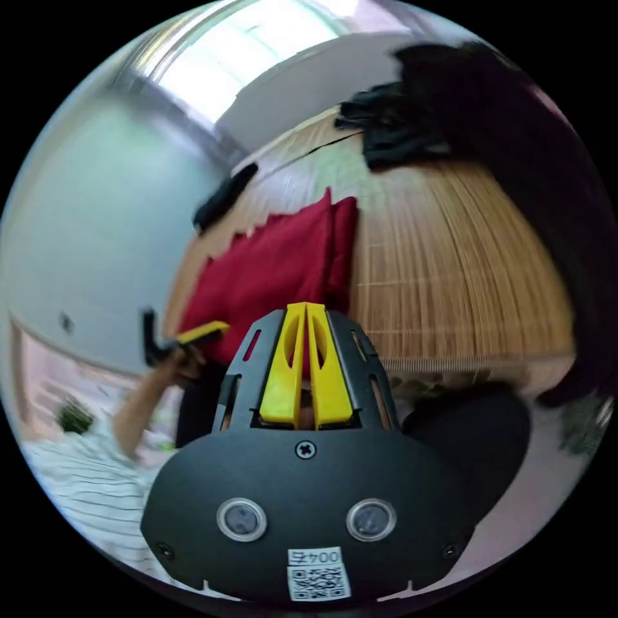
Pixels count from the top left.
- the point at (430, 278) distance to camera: 24 centimetres.
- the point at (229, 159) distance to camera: 208 centimetres.
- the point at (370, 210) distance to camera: 35 centimetres.
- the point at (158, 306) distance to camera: 156 centimetres.
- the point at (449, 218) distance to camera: 25 centimetres.
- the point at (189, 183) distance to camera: 175 centimetres.
